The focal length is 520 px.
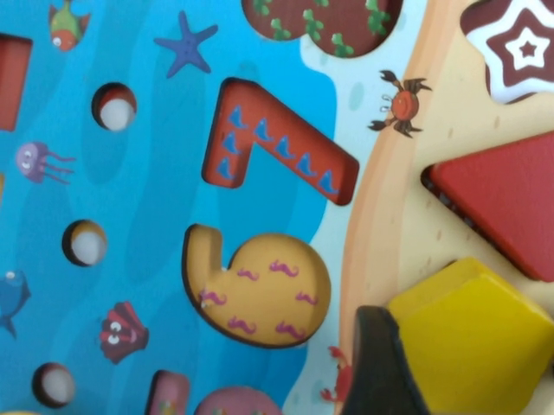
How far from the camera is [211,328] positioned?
13.2 centimetres

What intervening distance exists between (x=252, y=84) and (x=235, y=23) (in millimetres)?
15

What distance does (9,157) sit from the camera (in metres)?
0.139

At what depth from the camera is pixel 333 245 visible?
0.417 ft

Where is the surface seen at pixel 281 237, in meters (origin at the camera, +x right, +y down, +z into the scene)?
(0.001, 0.006, 0.130)

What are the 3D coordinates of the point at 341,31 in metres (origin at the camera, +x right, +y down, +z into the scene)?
(0.015, -0.044, 0.129)

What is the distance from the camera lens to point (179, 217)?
0.133 meters

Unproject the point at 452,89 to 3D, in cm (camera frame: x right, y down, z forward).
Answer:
(4.0, -2.8, 12.3)

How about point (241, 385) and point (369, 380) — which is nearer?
point (369, 380)

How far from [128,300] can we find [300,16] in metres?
0.083

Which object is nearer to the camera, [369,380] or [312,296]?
[369,380]

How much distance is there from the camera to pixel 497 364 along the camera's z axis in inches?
4.47

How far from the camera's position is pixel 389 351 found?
9.1 cm

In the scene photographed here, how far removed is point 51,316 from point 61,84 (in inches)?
2.36

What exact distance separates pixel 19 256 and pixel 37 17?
6.2 centimetres

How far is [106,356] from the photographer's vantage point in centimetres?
13.5

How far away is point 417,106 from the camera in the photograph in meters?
0.124

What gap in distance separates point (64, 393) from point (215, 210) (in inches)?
2.45

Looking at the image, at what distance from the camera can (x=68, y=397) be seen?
0.137m

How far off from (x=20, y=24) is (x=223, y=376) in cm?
10.5
